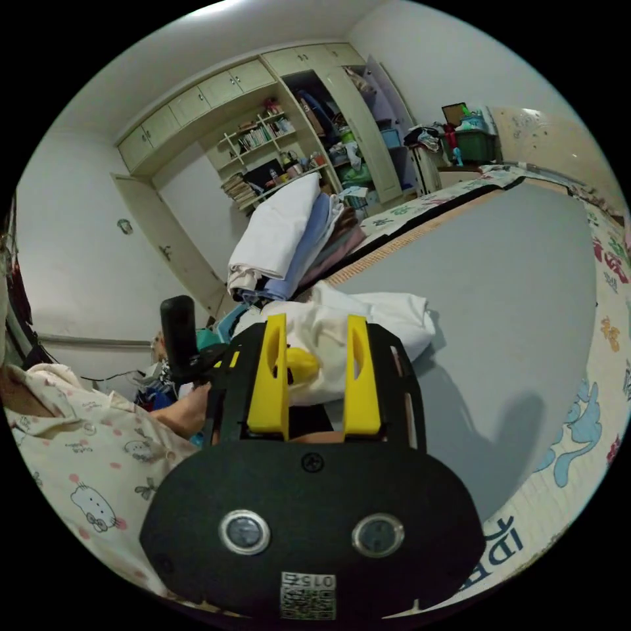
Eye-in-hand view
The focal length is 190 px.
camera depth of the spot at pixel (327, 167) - 3269 mm.
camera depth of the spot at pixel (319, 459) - 47 mm.
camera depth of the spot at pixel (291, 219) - 834 mm.
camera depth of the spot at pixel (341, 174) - 3474 mm.
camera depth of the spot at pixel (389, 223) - 1170 mm.
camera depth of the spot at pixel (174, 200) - 3223 mm.
